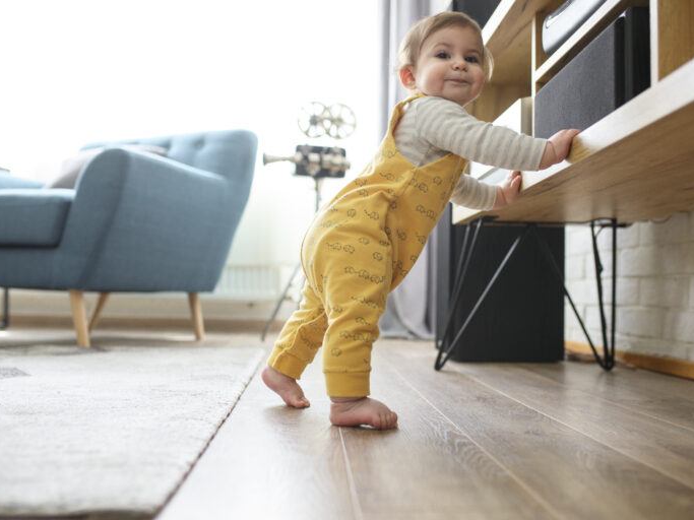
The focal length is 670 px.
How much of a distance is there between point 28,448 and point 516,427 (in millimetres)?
620

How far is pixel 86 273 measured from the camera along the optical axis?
6.56 feet

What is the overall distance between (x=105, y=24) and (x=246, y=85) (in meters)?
0.77

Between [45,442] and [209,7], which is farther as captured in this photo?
[209,7]

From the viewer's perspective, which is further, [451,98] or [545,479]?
[451,98]

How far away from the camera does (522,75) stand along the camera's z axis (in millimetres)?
1838

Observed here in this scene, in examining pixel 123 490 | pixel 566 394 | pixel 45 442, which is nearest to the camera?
pixel 123 490

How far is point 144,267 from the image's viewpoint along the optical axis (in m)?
2.16

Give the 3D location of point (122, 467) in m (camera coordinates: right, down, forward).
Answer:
(-0.22, 0.20, 0.66)

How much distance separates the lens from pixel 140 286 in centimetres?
220

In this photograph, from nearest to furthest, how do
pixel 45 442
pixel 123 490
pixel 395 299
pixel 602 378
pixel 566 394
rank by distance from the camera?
pixel 123 490, pixel 45 442, pixel 566 394, pixel 602 378, pixel 395 299

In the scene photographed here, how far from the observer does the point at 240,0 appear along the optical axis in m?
3.30

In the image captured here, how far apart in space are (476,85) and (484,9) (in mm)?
990

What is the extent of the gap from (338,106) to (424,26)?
68.7 inches

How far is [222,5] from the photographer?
330cm

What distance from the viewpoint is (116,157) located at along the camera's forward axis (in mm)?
1954

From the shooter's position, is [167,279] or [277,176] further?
[277,176]

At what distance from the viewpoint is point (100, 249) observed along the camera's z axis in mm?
2001

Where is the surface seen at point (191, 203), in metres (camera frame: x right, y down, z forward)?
(-0.53, -0.19, 2.27)

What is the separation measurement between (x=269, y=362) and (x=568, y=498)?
24.8 inches

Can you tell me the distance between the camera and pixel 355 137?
3.16 meters

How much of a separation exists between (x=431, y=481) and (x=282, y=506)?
16 cm

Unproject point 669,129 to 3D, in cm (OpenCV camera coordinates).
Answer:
(37, -15, 75)
